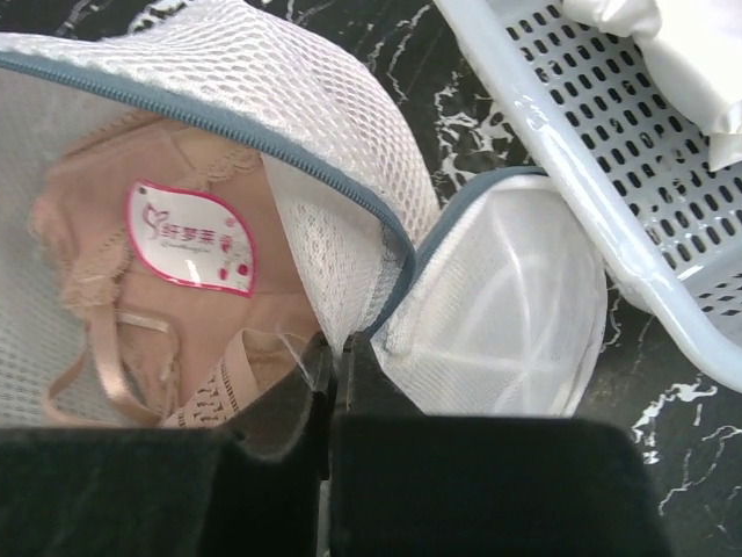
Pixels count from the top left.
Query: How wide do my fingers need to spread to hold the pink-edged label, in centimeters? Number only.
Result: 3.4
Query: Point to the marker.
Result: Not in view.
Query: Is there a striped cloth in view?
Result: No.
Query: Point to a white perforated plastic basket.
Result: (616,197)
